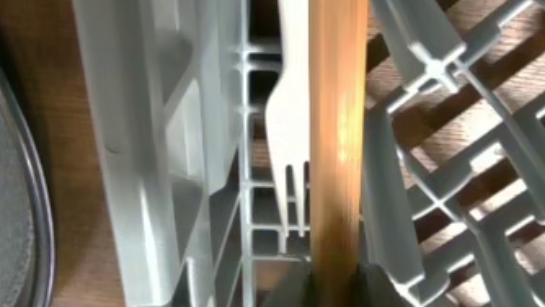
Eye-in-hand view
Measure how far the white fork @ <291, 49> and the spot at <480, 149> are from each other. [cm]
Answer: 7.8cm.
I wonder if the white fork @ <291, 49> is further away from the camera than the thin wooden chopstick @ <338, 33>.
Answer: Yes.
Tell me which of the spot at <315, 222> and the spot at <397, 260> sits nearer to the lens.
Answer: The spot at <315, 222>.
Compute the depth of the spot at <33, 211> in camera coordinates. [cm]
Answer: 21.9cm.
Which is at less depth: the spot at <447, 97> or the spot at <152, 249>?
Answer: The spot at <152, 249>.
distance camera the spot at <340, 160>
[cm]
Answer: 8.2cm.
Say the depth of the spot at <480, 149>. [cm]
Answer: 18.3cm.
Find the distance between the thin wooden chopstick @ <338, 33> and the spot at <152, 249>. [cm]
Answer: 6.0cm.
